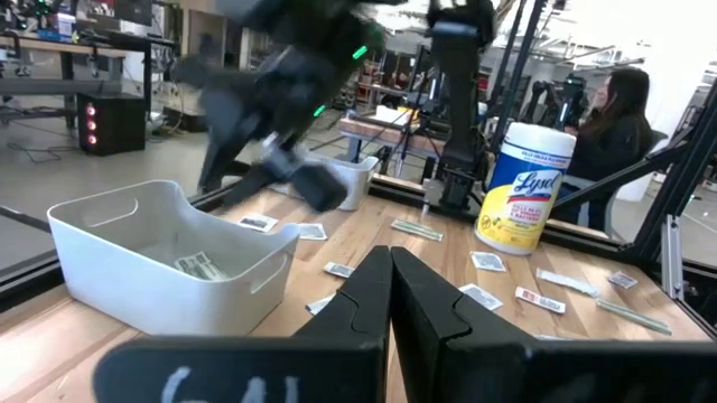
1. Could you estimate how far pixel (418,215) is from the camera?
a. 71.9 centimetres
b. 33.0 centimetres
a
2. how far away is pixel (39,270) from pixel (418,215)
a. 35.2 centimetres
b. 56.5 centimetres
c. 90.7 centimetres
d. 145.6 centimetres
b
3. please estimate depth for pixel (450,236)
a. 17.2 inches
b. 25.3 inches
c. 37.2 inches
b
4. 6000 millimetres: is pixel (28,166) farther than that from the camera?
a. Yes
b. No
b
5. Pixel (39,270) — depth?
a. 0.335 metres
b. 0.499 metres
a
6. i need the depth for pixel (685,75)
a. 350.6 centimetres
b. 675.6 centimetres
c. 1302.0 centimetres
a
